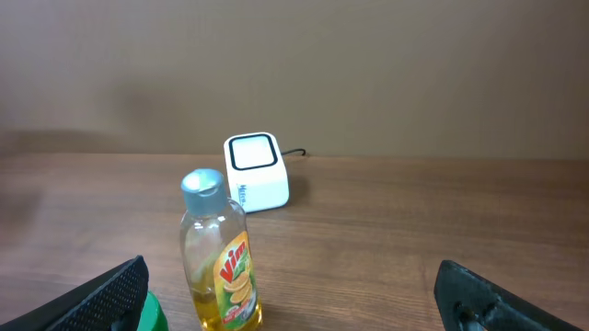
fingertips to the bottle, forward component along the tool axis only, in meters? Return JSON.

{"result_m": 0.115}

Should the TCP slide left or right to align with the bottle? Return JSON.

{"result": "left"}

